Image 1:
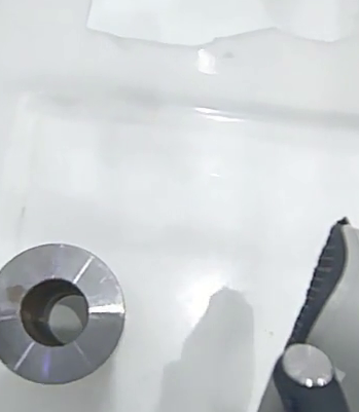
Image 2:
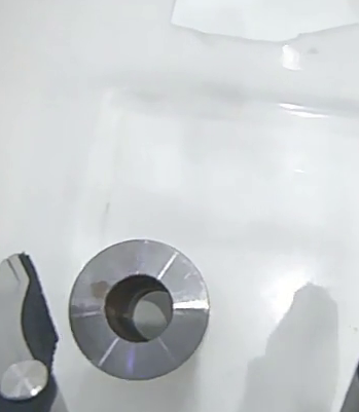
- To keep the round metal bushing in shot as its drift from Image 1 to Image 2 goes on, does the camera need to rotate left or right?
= right
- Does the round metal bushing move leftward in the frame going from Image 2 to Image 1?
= yes
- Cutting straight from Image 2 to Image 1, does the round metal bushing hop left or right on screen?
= left
